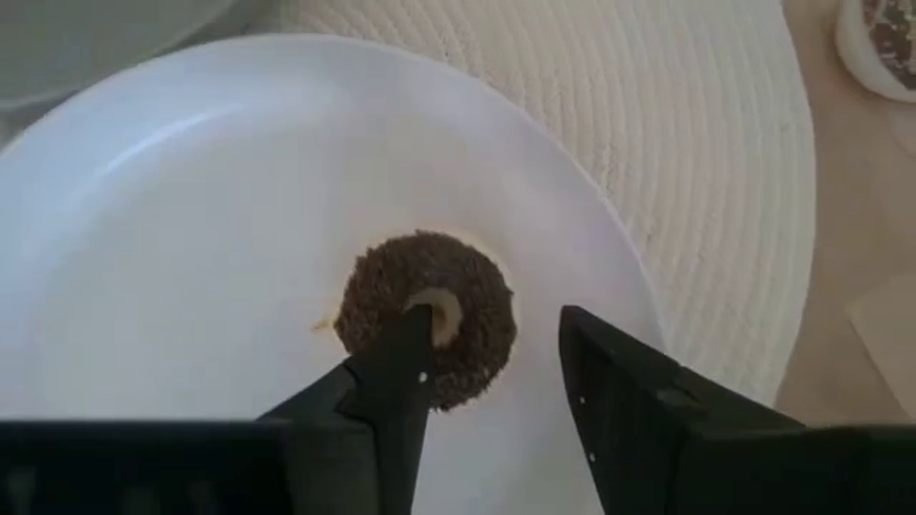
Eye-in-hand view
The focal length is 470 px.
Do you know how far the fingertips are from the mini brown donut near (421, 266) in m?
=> 0.028m
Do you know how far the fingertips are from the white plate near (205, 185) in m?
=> 0.100m
